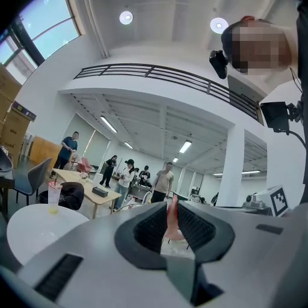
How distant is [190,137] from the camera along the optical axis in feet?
8.768

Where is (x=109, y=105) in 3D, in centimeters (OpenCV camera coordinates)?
(-147.4, -155.5, 269.2)

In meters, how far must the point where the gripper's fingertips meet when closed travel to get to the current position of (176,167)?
4.878

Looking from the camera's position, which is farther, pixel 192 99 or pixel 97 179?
pixel 97 179

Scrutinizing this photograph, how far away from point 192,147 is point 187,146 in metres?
0.770

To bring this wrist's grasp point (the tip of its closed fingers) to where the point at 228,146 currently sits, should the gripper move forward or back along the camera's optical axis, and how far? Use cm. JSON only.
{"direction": "forward", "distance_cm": 114.4}

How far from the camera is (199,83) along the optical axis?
5.434ft

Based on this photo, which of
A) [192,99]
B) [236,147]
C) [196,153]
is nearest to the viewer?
[236,147]

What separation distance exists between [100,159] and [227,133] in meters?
6.362

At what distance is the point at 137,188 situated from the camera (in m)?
3.638

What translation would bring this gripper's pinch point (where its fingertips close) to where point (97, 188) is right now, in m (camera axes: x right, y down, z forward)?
(-1.009, 0.531, 1.302)

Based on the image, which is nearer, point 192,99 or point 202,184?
point 192,99

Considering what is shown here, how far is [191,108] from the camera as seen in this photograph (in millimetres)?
1410

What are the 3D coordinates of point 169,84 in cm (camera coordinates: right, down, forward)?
(26.0, -135.5, 147.8)

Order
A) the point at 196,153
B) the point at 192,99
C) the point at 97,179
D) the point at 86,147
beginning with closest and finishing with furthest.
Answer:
the point at 192,99
the point at 97,179
the point at 196,153
the point at 86,147

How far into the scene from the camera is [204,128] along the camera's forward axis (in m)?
2.030

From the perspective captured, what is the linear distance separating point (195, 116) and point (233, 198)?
68.96 inches

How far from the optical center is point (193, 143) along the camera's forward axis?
308.0 cm

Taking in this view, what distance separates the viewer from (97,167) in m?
5.202

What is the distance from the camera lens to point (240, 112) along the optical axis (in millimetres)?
1210

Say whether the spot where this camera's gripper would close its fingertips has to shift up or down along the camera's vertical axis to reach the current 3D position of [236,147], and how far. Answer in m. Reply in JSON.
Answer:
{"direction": "up", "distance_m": 0.162}

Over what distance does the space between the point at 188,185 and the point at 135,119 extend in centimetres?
410.0

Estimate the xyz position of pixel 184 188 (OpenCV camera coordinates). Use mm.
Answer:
(1622, 1875, 4478)

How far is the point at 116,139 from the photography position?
17.797ft

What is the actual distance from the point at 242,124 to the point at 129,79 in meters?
2.425

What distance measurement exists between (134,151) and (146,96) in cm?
394.3

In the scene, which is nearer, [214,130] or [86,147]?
[214,130]
